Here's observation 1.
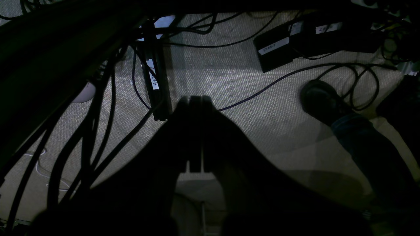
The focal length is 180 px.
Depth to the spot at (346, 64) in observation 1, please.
441 mm
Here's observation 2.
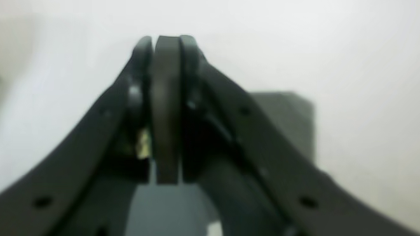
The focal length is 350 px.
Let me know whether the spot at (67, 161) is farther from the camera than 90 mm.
no
